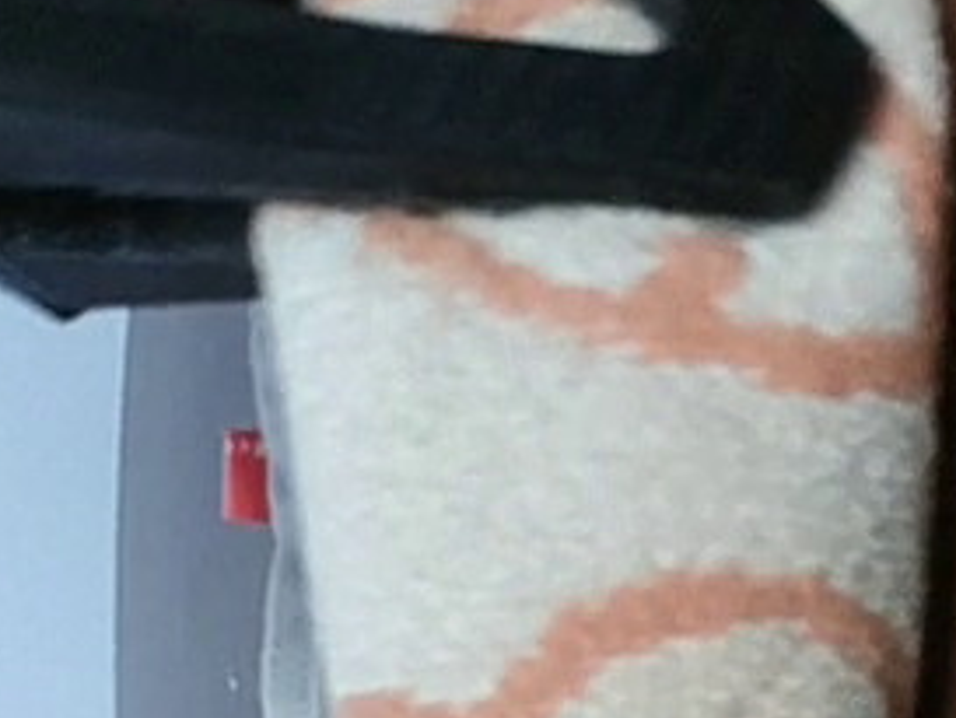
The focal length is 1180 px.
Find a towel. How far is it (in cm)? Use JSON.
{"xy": [611, 453], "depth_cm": 7.3}
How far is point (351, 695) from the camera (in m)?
0.076
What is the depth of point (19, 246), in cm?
10.4
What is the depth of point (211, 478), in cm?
34.1
